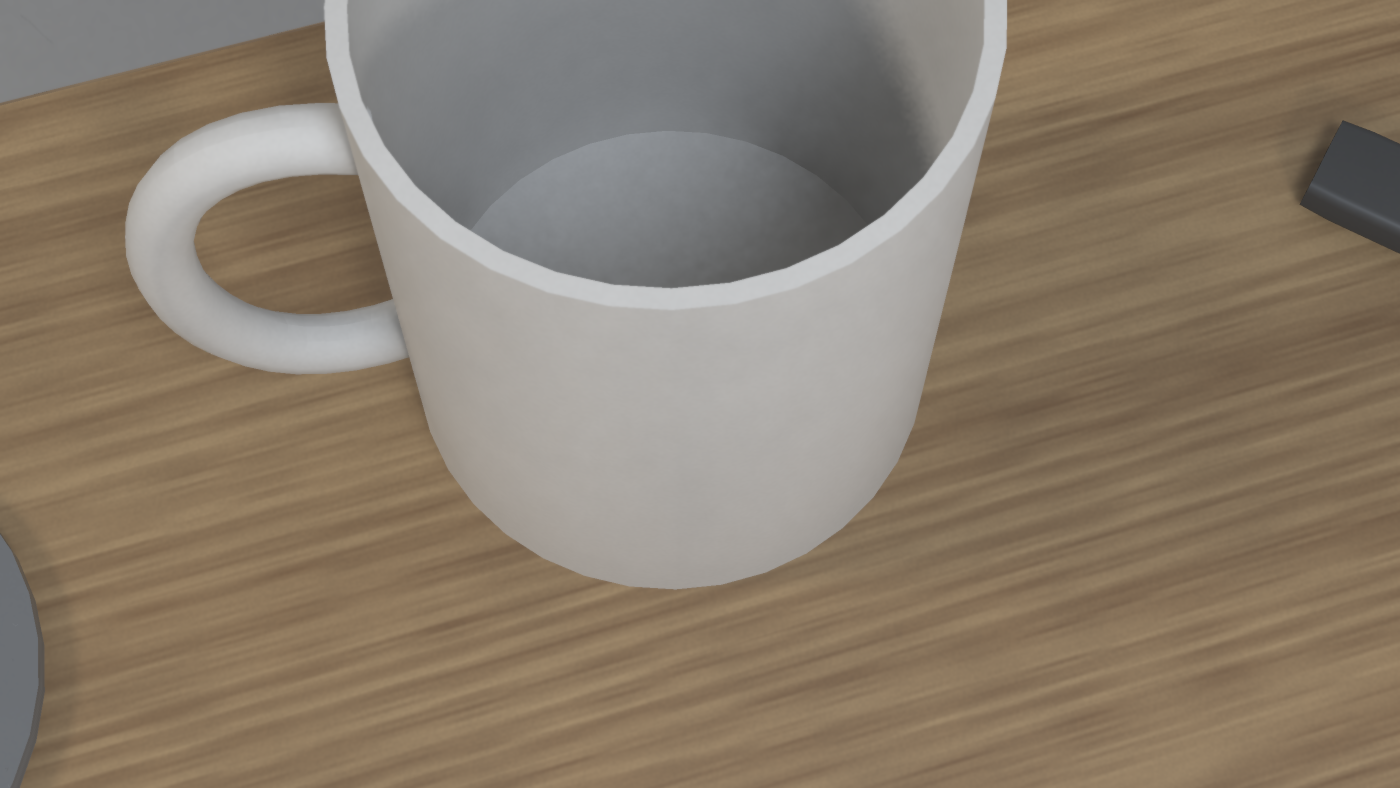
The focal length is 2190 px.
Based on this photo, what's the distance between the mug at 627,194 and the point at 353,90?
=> 11.9cm
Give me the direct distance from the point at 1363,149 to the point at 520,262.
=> 19.2cm
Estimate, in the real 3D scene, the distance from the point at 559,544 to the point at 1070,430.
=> 9.3cm
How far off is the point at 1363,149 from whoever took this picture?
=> 39.9cm
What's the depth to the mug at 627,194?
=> 40.0cm
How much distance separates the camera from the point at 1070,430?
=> 38.6cm
